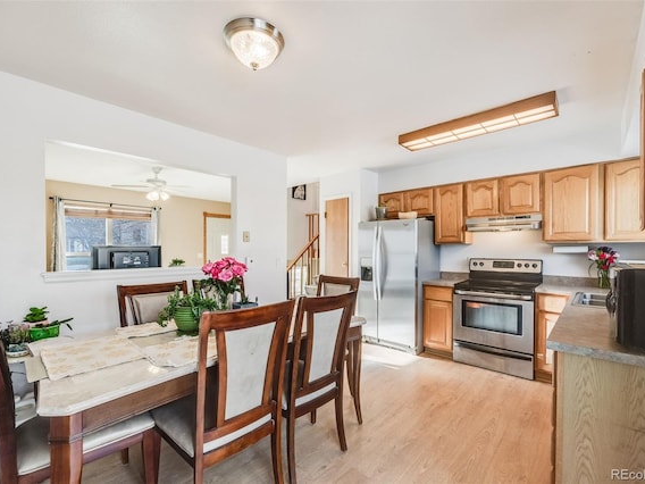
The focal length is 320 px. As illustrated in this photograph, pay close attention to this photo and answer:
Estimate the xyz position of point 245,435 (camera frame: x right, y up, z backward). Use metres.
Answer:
(-0.35, -0.88, -1.46)

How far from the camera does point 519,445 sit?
6.71 feet

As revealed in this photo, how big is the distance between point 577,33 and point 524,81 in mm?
464

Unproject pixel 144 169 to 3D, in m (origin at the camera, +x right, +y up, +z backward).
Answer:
(-2.53, 1.03, -4.57)

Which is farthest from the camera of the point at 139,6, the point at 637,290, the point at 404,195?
the point at 404,195

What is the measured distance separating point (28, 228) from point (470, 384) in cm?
367

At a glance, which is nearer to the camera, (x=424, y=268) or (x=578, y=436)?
(x=578, y=436)

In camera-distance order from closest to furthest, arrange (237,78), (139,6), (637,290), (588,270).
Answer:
1. (637,290)
2. (139,6)
3. (237,78)
4. (588,270)

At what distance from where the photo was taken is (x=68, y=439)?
107cm

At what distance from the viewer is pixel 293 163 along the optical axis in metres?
4.10

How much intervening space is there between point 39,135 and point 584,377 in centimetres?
332

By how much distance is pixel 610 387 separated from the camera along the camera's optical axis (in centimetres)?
125

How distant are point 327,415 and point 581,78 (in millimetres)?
2864

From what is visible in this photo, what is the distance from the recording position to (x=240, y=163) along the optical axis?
11.0 feet

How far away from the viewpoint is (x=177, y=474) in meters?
1.77

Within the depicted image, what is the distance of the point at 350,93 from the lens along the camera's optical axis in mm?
2252

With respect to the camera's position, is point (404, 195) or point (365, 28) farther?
point (404, 195)

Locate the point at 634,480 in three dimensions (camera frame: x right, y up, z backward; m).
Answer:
(1.17, -0.89, -1.21)

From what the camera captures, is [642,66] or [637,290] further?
[642,66]

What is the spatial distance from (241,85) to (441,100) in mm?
1424

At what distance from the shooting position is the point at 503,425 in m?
2.28

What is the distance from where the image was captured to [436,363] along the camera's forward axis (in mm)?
3519

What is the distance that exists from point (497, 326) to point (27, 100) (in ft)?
14.0
